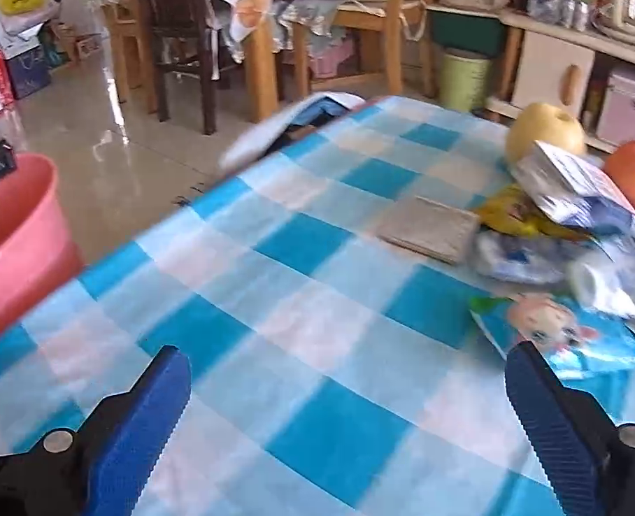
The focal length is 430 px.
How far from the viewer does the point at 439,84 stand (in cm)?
162.4

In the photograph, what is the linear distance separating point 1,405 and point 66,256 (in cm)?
17.3

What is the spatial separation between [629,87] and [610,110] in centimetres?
10.4

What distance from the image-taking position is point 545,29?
3.578ft

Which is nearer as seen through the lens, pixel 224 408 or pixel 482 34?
pixel 224 408

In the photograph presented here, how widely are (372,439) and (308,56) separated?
5.306 feet

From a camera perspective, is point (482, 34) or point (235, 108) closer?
point (482, 34)

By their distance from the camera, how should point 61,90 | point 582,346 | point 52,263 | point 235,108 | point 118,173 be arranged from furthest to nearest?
point 61,90
point 235,108
point 118,173
point 52,263
point 582,346

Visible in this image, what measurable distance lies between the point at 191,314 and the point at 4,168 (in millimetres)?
168

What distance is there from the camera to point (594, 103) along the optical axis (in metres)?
1.150

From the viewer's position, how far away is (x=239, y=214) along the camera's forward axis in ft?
1.159

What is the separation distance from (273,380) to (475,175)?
276 mm

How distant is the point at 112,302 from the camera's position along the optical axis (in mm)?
283

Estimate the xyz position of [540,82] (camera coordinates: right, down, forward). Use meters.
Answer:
(0.742, -0.587, 1.219)

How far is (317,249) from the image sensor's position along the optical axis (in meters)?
0.318

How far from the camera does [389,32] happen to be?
1.274 meters

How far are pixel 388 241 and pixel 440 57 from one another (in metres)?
1.541

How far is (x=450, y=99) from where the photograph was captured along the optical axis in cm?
154.7

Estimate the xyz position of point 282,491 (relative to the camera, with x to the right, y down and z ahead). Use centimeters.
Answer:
(-1.8, 11.2, 18.6)

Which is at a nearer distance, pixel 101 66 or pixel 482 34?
pixel 482 34

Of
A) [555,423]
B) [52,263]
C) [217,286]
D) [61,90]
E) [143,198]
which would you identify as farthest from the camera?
[61,90]

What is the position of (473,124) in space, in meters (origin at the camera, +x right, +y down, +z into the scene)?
(0.187, -0.161, 0.478)

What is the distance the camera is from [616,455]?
0.060 metres
